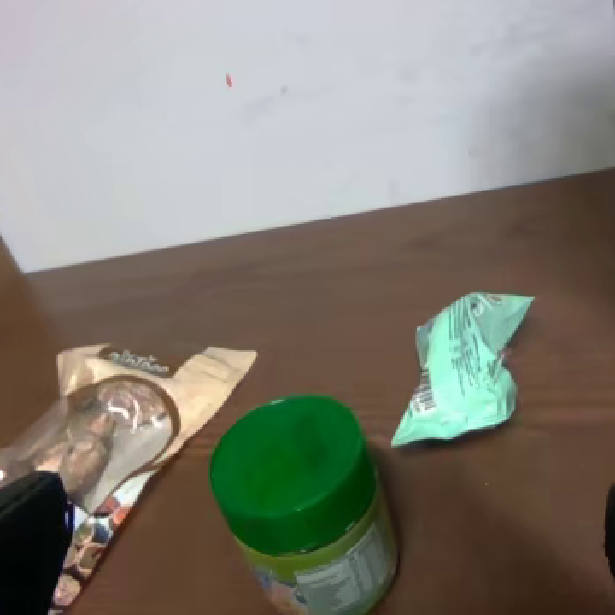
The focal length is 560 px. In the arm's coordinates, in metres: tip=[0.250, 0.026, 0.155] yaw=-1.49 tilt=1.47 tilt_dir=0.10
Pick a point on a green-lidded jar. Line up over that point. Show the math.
Green-lidded jar: pixel (294, 484)
Where the gripper would land: below the image
Error right in the image ≈ -0.036 m
Error up in the image ≈ 0.083 m
Image right, in the arm's axes = (cos(yaw), sin(yaw)) = (cos(-1.49), sin(-1.49)) = (0.081, -0.997)
Image up, in the arm's axes = (-sin(yaw), cos(yaw)) = (0.997, 0.081)
Move = error right * image right + error up * image up = -0.036 * (0.081, -0.997) + 0.083 * (0.997, 0.081) = (0.080, 0.043) m
Goal = tip + move = (0.250, 0.026) + (0.080, 0.043) = (0.330, 0.069) m
Length of the move = sqrt(0.080^2 + 0.043^2) = 0.091 m
Lined up before the move (within 0.02 m)? 0.091 >= 0.02, so no
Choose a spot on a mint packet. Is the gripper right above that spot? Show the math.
Mint packet: pixel (462, 398)
Where the gripper would land: below the image
Error right in the image ≈ 0.038 m
Error up in the image ≈ 0.160 m
Image right, in the arm's axes = (cos(yaw), sin(yaw)) = (cos(-1.49), sin(-1.49)) = (0.081, -0.997)
Image up, in the arm's axes = (-sin(yaw), cos(yaw)) = (0.997, 0.081)
Move = error right * image right + error up * image up = 0.038 * (0.081, -0.997) + 0.160 * (0.997, 0.081) = (0.163, -0.025) m
Goal = tip + move = (0.250, 0.026) + (0.163, -0.025) = (0.413, 0.001) m
Length of the move = sqrt(0.163^2 + (-0.025)^2) = 0.165 m
Lined up (within 0.02 m)? 0.165 >= 0.02, so no
